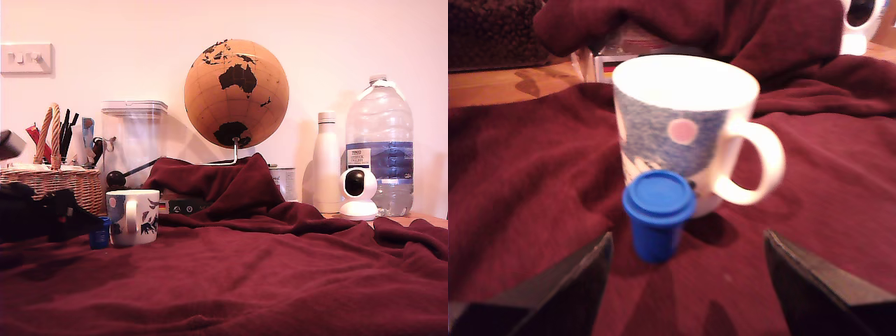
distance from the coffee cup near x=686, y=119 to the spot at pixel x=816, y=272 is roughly 9 centimeters
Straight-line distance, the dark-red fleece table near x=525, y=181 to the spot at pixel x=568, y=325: 14 centimeters.
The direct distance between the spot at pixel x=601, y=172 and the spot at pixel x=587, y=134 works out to 6 centimeters.
